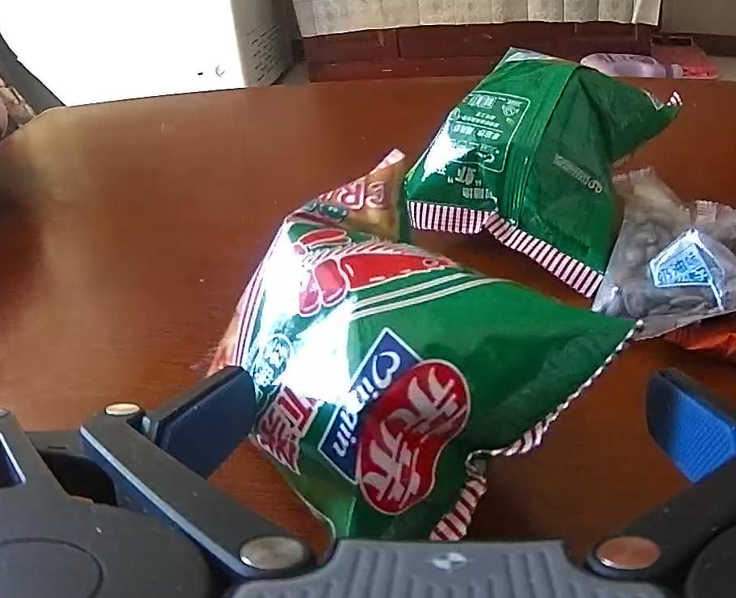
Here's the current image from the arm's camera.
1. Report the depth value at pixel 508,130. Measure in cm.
26.8 centimetres
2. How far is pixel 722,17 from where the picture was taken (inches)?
72.4 inches
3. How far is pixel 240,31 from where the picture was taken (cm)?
174.3 centimetres
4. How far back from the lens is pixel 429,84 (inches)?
20.6 inches
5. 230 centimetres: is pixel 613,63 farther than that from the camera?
No
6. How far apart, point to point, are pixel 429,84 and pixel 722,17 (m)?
2.040 metres
